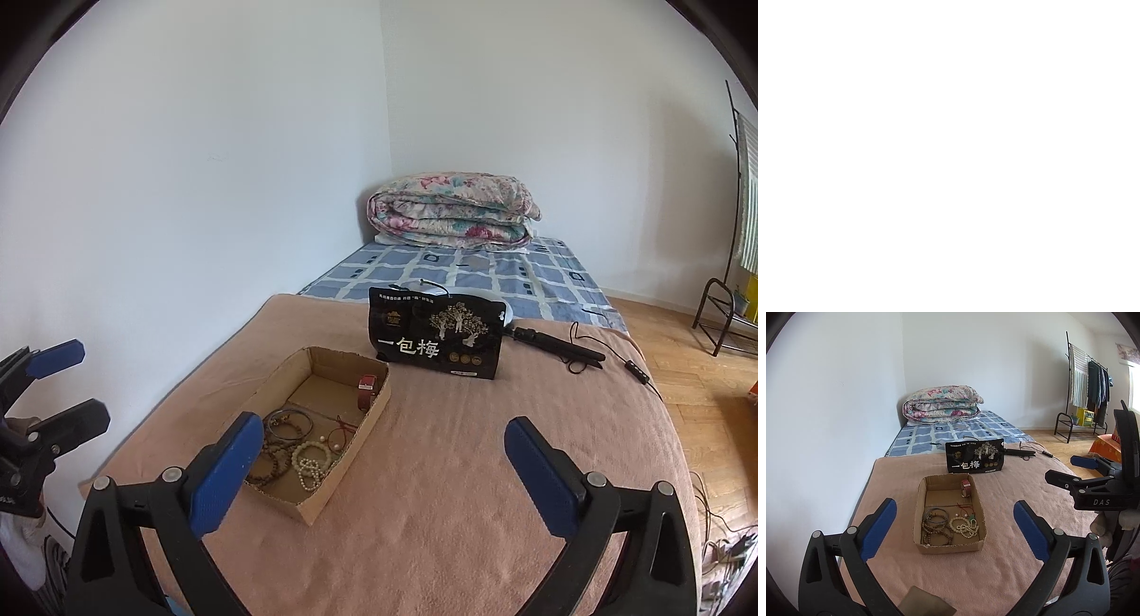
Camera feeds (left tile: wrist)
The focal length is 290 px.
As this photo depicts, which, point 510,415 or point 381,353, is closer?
point 510,415

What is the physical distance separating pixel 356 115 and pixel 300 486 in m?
1.354

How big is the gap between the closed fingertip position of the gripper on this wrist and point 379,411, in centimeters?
30.2

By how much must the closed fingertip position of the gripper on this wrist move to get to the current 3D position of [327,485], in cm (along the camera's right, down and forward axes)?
(-6.1, 13.8, 16.3)

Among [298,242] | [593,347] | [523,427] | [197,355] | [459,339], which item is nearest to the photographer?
[523,427]

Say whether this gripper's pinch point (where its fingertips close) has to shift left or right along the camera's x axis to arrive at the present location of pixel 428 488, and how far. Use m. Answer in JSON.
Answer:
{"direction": "right", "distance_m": 0.058}

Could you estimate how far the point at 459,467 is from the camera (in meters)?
0.345

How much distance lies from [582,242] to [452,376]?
1.503m

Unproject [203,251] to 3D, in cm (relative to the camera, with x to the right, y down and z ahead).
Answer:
(-39.2, -17.2, 54.1)

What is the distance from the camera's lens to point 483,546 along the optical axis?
0.246 m

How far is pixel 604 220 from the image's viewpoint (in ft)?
4.086

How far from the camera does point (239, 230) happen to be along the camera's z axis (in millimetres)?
635

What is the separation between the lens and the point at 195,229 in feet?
1.670

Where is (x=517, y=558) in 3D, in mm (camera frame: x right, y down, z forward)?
(152, 254, 223)

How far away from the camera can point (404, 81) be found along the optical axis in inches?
48.07

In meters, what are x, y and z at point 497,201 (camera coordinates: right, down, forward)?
(0.462, -0.505, 1.016)

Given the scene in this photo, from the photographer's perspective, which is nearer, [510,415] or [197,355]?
[510,415]

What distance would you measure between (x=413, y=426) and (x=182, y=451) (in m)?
0.381

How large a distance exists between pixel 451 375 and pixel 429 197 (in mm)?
874

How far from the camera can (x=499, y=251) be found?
1.146 metres

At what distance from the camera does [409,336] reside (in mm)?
511

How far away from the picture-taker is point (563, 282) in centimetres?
88.1

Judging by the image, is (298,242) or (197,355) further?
(298,242)

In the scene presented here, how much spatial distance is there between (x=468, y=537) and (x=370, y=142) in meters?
1.509

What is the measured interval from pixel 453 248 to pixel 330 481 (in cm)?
109.6

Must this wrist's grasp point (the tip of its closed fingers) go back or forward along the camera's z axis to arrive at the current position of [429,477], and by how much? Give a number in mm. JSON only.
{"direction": "forward", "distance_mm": 208}

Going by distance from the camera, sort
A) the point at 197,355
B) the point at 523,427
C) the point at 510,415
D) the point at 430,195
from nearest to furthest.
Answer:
1. the point at 523,427
2. the point at 510,415
3. the point at 197,355
4. the point at 430,195
